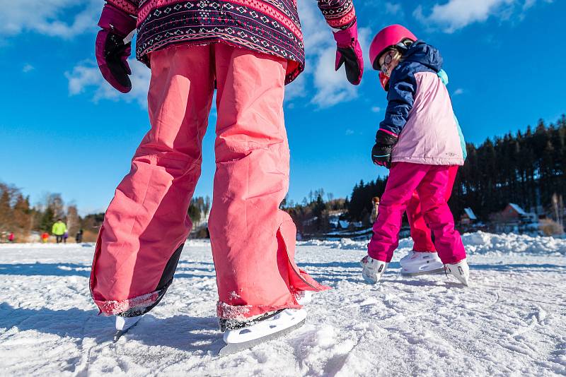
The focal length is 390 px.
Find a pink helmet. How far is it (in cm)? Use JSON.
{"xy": [388, 42], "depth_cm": 189.7}
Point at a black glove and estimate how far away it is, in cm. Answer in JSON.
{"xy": [383, 148], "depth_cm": 167.7}
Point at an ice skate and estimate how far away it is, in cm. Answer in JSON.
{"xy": [260, 329], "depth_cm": 85.7}
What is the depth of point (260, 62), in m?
0.959
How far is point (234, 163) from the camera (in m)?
0.899
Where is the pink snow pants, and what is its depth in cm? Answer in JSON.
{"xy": [235, 195], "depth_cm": 87.3}
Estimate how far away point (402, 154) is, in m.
1.684
